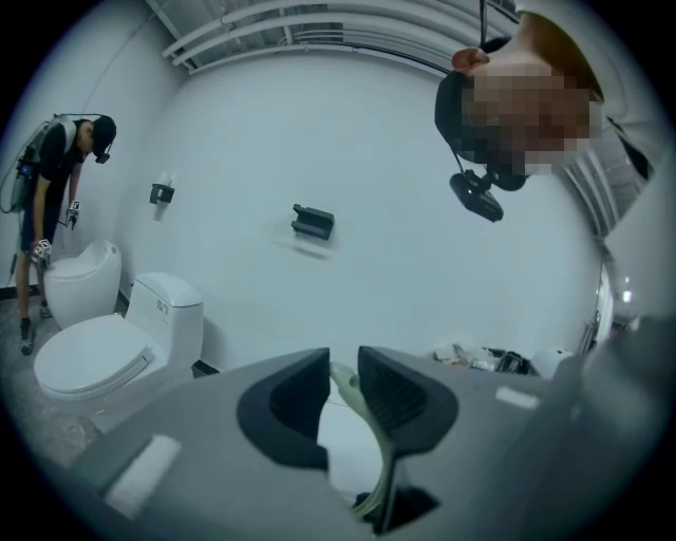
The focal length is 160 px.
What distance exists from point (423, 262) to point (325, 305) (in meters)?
0.502

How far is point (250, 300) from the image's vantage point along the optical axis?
0.738 metres

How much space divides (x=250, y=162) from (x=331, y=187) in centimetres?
49.2

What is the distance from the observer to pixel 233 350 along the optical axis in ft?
2.467

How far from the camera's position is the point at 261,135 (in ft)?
2.294

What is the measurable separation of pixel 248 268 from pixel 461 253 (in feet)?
3.527

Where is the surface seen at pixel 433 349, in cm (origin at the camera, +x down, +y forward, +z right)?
(41.8, 72.1, 48.8)

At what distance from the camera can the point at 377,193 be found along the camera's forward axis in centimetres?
69.9

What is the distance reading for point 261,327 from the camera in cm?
74.2

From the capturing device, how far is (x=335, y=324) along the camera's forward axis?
0.730m

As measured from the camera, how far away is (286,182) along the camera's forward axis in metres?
0.710

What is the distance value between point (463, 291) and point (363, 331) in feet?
1.818

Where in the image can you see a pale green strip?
[345,390]

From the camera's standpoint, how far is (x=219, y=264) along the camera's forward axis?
73.8 cm

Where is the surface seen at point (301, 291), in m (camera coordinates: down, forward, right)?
(0.099, 0.729, -0.184)
